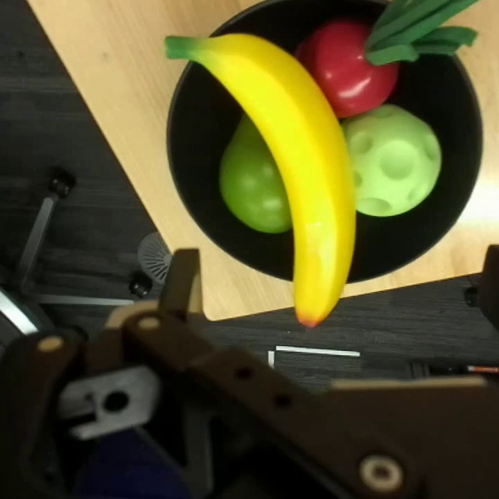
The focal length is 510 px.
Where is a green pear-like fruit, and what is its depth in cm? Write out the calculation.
Position in the image: (254, 190)
Edges: (234, 134), (266, 232)
Apparent size = sqrt((266 - 234)^2 + (232 - 134)^2) = 103 px
Physical size ≈ 6.1 cm
Distance from the camera = focal length * physical size / apparent size = 510 * 6.1 / 103 = 30.2 cm
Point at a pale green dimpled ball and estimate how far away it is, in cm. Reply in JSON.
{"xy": [395, 163], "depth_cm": 27.0}
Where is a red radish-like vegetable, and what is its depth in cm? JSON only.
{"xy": [342, 66], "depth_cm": 24.3}
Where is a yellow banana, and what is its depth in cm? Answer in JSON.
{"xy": [311, 153], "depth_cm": 23.7}
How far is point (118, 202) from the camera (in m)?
1.424
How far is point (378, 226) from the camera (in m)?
0.323
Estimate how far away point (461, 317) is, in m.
1.516
